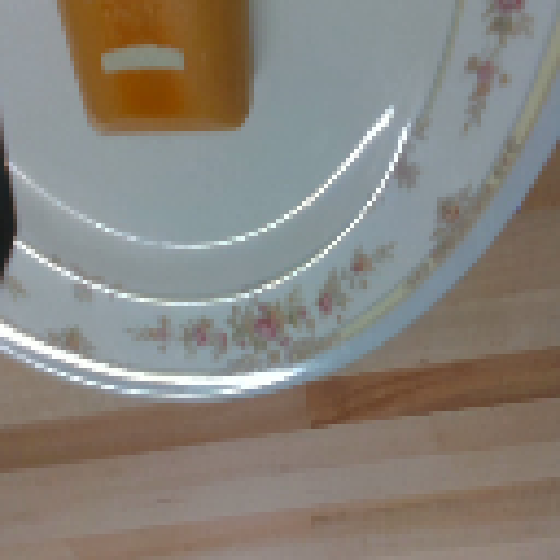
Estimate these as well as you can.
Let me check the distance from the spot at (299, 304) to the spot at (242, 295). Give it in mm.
It's about 22 millimeters.

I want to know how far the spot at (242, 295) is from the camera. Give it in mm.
The camera is 200 millimeters from the spot at (242, 295).

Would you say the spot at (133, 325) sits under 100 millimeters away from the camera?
nope

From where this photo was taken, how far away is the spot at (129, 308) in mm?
Around 202 millimeters.

